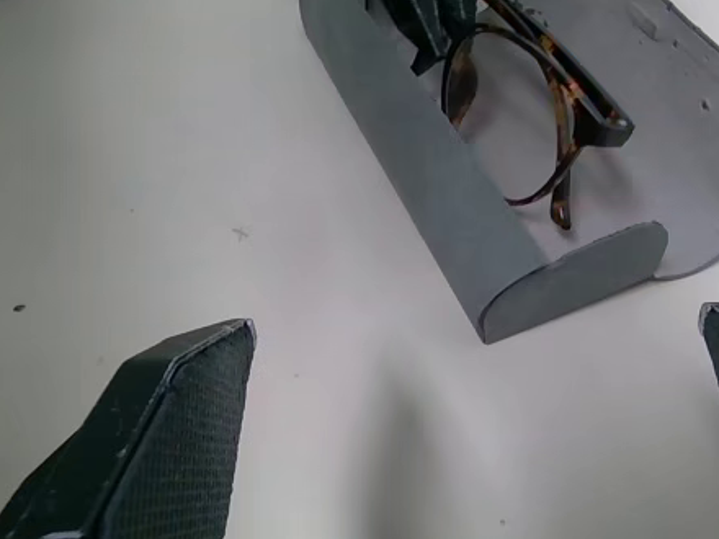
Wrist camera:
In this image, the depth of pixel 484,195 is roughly 16.5 cm.
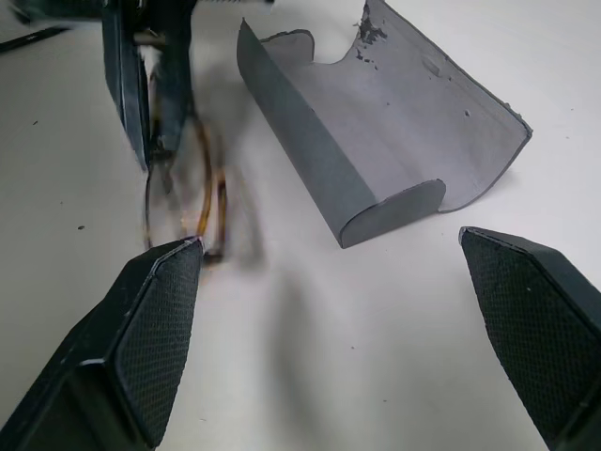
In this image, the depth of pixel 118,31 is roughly 14.4 cm.
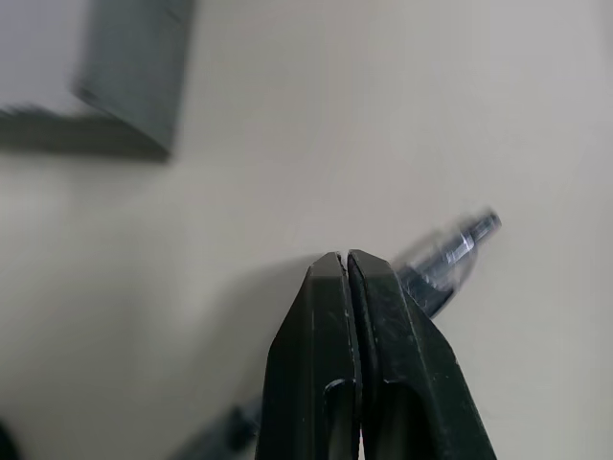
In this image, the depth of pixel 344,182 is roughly 11.2 cm.
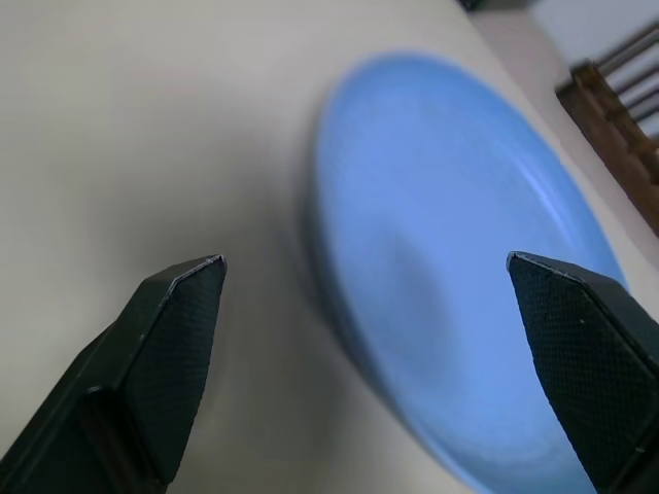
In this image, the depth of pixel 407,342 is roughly 14.2 cm.
